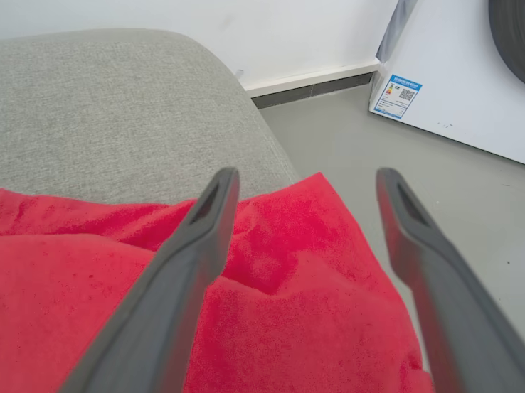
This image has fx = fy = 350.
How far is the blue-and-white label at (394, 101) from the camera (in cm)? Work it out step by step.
True size ≈ 9.6 cm
Edges: (387, 115), (407, 79)
Size in pixels = √((407 - 387)² + (115 - 79)²) = 41 px
Depth = focal length × true size / size in pixels = 350 × 9.6 / 41 = 82.0 cm
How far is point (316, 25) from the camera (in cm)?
67.2
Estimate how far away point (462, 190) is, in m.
0.753
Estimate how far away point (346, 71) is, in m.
0.809
